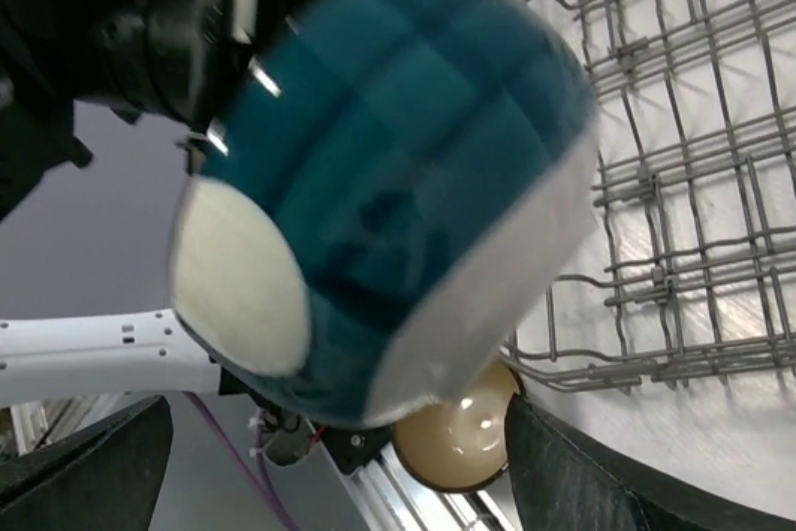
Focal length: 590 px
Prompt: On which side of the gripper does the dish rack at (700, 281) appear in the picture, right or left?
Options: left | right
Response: right

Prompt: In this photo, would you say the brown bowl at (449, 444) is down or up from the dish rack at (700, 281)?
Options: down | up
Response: down

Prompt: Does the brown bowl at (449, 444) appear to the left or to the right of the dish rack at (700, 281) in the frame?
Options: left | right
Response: left

